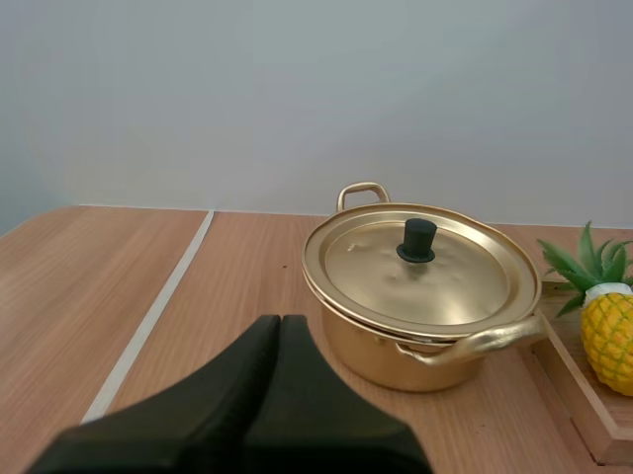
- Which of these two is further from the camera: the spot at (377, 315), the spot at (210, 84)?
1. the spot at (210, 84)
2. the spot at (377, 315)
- 1. the spot at (210, 84)
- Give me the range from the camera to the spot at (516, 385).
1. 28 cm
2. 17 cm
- 1. 28 cm
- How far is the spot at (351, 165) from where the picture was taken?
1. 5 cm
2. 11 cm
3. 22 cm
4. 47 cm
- 4. 47 cm
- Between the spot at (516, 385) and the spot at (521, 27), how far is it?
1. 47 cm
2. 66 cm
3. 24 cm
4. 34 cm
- 4. 34 cm
